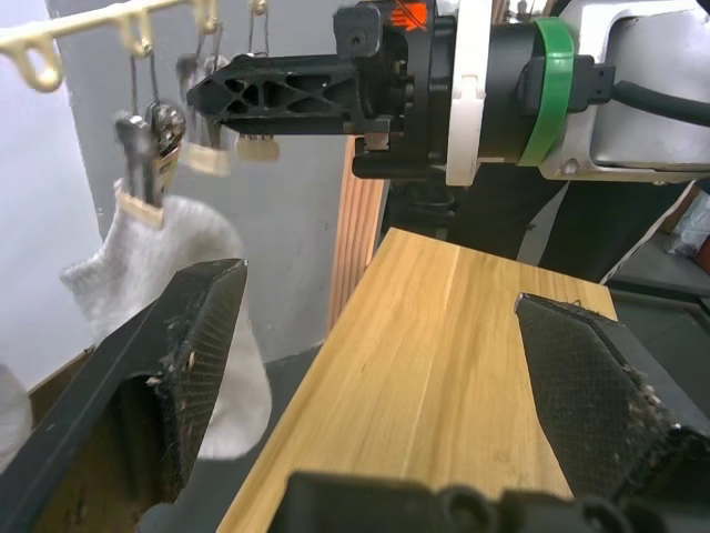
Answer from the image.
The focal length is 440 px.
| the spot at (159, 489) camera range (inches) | 2.6 |
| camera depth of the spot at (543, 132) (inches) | 5.5 |
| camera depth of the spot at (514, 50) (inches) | 5.3 |
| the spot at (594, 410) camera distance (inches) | 2.8 |
